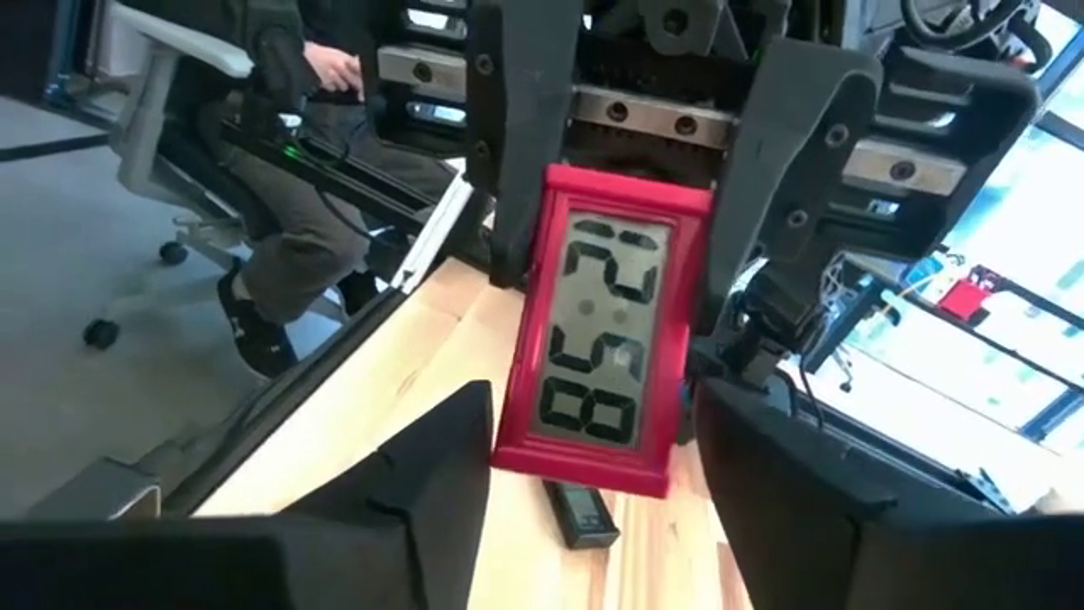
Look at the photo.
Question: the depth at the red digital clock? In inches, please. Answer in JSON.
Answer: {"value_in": 4.1}

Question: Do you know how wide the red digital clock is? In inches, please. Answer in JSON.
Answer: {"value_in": 1.2}

